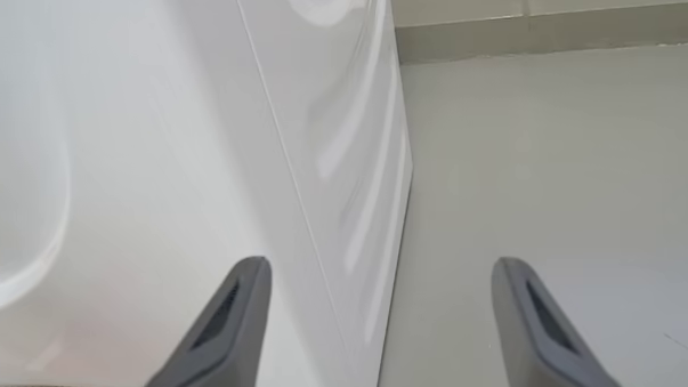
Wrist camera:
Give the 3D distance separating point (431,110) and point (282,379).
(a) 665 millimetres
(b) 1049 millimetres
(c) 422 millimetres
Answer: a
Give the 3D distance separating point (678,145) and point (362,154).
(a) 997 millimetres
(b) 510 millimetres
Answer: b
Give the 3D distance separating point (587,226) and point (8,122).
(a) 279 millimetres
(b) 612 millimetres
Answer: b
